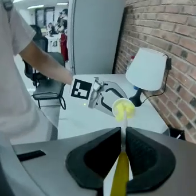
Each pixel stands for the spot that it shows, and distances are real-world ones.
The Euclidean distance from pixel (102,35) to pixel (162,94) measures 0.837m.
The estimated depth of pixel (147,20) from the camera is 0.425m.
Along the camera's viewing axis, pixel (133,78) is 0.387m out.
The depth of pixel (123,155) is 0.105m.
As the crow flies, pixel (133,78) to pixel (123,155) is 0.361m.
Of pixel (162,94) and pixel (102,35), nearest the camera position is pixel (162,94).
